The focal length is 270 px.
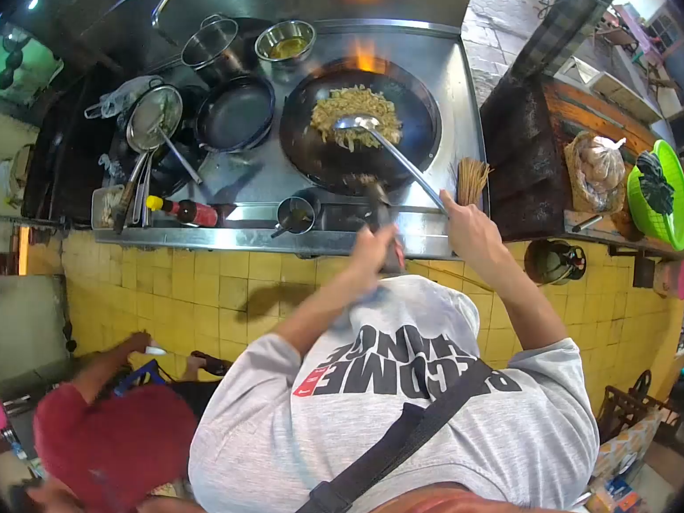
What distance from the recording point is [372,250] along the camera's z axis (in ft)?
1.38

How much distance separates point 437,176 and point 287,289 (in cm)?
97.0

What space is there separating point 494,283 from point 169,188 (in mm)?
937

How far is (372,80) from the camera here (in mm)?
617

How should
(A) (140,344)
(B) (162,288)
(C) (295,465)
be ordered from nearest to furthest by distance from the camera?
(C) (295,465) → (A) (140,344) → (B) (162,288)

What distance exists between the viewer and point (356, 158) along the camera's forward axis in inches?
25.89

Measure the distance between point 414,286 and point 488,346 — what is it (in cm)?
113.2

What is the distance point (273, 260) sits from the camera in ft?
4.65

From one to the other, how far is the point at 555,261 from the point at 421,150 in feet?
3.39

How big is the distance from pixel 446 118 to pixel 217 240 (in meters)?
0.79

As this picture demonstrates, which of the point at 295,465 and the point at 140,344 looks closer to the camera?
the point at 295,465

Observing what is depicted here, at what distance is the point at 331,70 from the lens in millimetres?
603

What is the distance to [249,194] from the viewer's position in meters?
0.77

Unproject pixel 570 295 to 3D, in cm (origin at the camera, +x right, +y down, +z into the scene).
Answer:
(109.3, 19.1, 94.8)

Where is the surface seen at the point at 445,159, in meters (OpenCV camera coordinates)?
(0.301, -0.281, 0.713)

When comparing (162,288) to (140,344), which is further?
(162,288)

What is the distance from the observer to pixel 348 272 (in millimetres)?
413

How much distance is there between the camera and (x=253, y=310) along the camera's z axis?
1.40 meters

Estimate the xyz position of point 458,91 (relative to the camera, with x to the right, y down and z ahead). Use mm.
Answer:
(377, -527, 694)

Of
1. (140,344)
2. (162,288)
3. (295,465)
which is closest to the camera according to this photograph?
(295,465)

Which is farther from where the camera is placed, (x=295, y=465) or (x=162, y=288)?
(x=162, y=288)

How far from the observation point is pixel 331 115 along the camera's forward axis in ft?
2.06

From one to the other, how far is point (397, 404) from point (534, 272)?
53.66 inches
